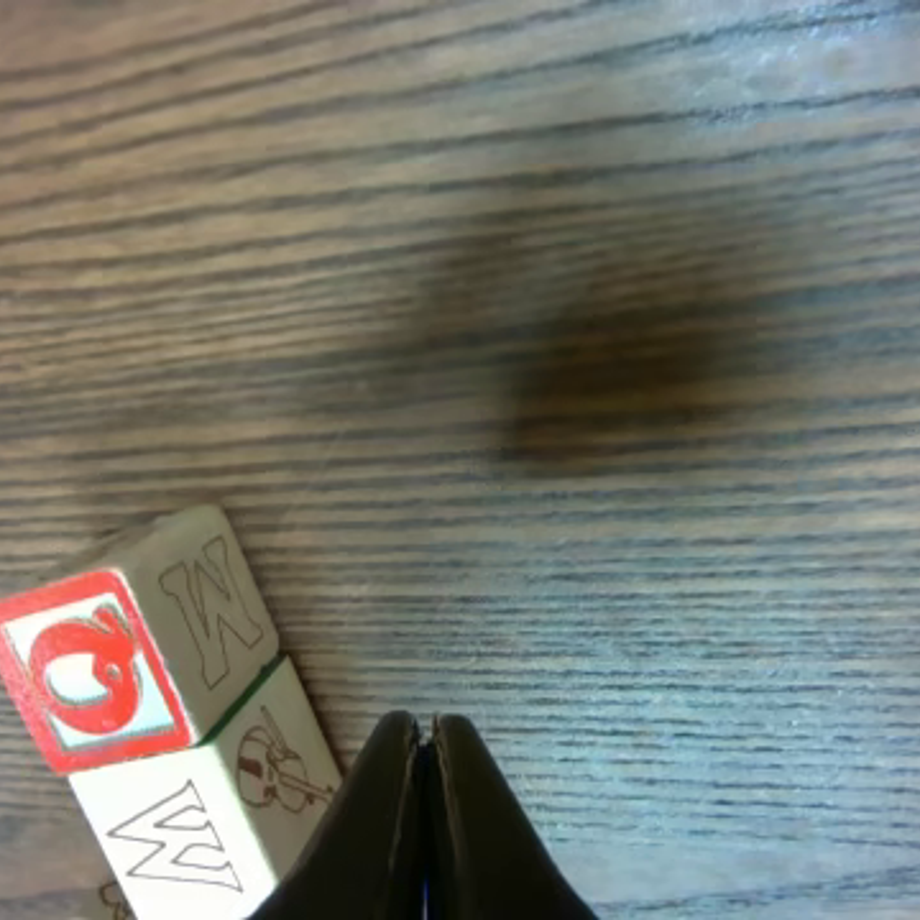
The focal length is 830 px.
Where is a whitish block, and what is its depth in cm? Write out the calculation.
Location: (205, 813)
Endpoints: (113, 870), (328, 753)
Span in pixels = √((328 − 113)² + (870 − 753)²) = 245 px
Physical span ≈ 3.9 cm
Distance from the camera = focal length × physical span / span in pixels = 830 × 3.9 / 245 = 13.2 cm
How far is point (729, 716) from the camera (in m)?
0.13
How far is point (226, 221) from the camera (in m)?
0.13
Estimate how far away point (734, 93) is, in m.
0.11
